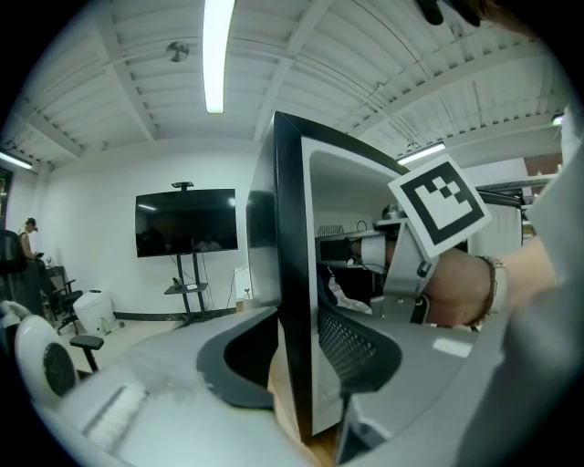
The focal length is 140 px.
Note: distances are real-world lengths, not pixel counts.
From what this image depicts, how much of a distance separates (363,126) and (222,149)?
2321mm

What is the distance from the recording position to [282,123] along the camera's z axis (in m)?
0.089

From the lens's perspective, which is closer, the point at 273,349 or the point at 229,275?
the point at 273,349

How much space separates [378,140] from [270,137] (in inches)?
121.65

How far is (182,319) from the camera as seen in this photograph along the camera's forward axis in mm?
1482

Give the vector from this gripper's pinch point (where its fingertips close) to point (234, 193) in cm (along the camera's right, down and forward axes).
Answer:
(-73.4, -56.1, 137.4)

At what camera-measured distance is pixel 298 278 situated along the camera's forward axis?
9.5 centimetres

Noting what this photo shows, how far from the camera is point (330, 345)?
8.2cm

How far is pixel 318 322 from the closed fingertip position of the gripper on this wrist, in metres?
0.027

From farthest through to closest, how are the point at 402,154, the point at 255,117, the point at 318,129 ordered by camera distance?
1. the point at 402,154
2. the point at 255,117
3. the point at 318,129

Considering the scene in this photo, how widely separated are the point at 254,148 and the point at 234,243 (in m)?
1.662

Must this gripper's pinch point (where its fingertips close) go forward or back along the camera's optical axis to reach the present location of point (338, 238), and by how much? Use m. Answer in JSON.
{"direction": "forward", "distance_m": 0.023}

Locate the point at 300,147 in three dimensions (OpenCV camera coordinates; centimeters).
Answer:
(0.3, -7.0, 9.6)

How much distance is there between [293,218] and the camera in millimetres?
94

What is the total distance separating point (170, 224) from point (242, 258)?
99.5 centimetres

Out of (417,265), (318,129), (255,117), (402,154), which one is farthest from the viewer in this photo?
(402,154)

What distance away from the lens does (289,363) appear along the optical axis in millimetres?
101

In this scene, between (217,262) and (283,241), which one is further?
(217,262)

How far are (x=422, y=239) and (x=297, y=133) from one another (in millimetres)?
120

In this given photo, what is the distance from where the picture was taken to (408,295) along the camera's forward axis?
0.271 feet

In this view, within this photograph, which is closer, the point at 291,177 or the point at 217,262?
the point at 291,177

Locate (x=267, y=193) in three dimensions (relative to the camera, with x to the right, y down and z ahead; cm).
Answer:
(-2.3, -3.5, 10.7)

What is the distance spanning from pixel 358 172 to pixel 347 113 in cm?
245.6

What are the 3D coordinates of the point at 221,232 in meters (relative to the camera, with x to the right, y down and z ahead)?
(-0.845, -0.059, 1.437)

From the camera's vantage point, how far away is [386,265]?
0.101 meters

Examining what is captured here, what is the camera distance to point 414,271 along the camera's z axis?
7.8 cm

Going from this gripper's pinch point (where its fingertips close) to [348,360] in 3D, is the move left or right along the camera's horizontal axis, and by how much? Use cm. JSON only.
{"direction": "right", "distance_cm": 2.2}
